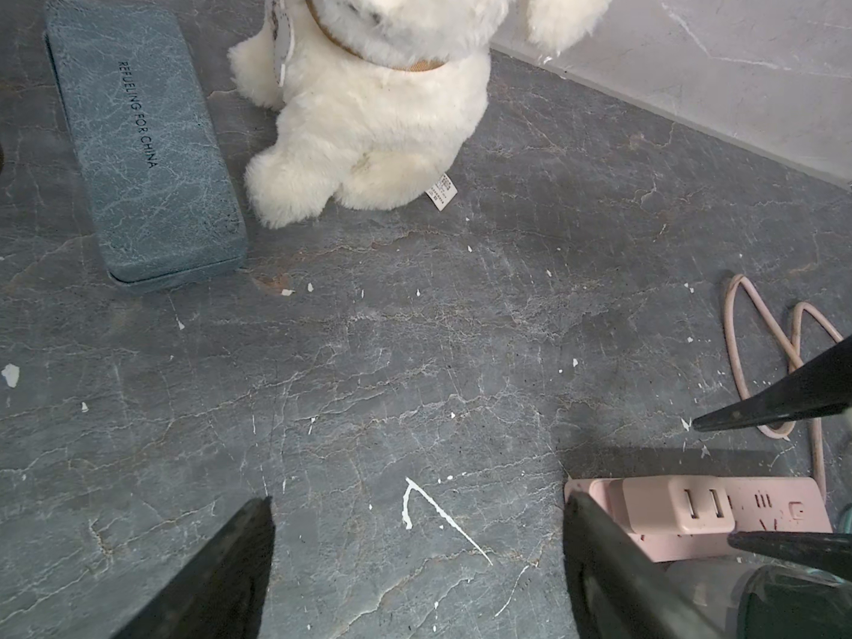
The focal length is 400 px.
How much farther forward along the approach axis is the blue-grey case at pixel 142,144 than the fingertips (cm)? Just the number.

16.1

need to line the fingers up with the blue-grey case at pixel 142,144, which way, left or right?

left

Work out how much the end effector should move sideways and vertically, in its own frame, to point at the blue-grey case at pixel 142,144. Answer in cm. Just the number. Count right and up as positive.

-14.6, 5.8

